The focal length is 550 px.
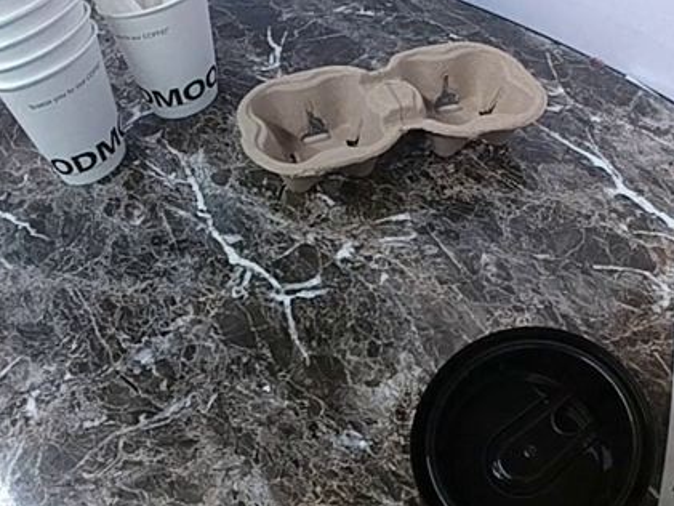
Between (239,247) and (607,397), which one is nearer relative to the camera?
(607,397)

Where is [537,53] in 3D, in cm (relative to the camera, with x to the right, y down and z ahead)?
(18.6, -18.7, 46.8)

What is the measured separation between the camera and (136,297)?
33.2cm

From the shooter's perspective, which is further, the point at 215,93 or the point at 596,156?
the point at 215,93

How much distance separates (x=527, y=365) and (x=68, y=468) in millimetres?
244

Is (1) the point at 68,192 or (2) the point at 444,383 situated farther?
(1) the point at 68,192

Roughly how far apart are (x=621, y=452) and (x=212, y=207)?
0.296 meters

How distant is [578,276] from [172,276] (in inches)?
10.11

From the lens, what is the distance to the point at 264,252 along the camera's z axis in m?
0.346

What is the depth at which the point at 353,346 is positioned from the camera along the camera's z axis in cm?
30.3

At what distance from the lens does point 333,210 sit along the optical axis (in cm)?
36.4

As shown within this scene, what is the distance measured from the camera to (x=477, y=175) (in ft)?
1.236

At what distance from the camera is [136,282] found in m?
0.338

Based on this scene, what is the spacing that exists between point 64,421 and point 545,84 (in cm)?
44.7

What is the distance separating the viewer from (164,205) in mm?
378

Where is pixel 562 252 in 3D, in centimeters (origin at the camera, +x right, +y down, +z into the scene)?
(14.5, -0.2, 33.2)

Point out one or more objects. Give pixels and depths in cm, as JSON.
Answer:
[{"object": "straw cup", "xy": [170, 48], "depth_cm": 37.9}]

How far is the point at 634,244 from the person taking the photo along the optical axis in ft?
1.090
